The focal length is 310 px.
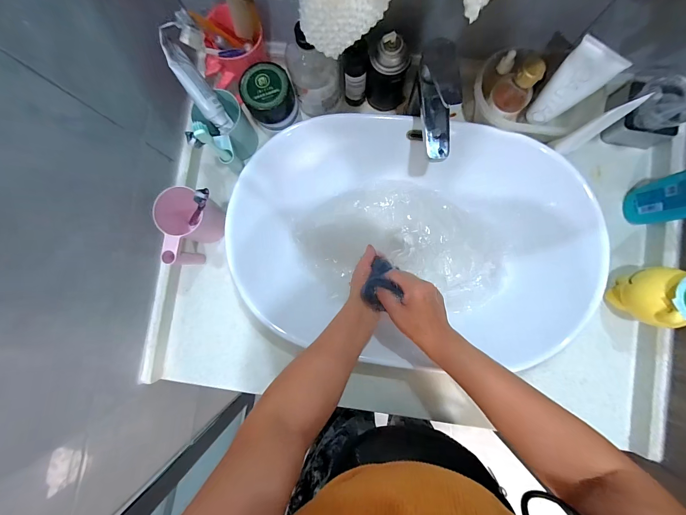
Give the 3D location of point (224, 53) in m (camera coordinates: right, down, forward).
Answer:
(-0.172, -0.297, 0.448)

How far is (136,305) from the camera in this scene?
18.83 inches

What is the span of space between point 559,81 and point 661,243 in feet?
1.014

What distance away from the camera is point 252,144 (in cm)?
53.8

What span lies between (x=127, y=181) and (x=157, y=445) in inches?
19.30

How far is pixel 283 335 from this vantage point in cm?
51.1

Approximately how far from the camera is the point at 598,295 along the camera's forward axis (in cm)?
47.0

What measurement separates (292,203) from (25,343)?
38.1cm

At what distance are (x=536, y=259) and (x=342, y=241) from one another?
33.5 centimetres

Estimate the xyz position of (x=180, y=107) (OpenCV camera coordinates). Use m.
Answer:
(-0.289, -0.267, 0.547)

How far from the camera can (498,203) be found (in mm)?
544

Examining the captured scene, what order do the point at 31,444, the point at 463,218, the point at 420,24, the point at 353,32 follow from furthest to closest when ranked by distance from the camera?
1. the point at 463,218
2. the point at 420,24
3. the point at 31,444
4. the point at 353,32

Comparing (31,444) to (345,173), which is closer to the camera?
(31,444)

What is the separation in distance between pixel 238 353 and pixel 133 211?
281mm

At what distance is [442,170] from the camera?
22.11 inches

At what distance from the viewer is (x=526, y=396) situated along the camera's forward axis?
1.105 ft

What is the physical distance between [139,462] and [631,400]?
82.8 centimetres

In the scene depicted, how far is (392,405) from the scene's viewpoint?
0.518m

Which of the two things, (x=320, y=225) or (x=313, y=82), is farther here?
(x=320, y=225)

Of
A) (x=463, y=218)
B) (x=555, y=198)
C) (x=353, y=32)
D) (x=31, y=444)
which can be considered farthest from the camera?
(x=463, y=218)

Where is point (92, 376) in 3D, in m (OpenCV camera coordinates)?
(-0.342, 0.162, 0.419)

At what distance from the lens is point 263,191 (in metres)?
0.516

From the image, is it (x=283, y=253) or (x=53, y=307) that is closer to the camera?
(x=53, y=307)
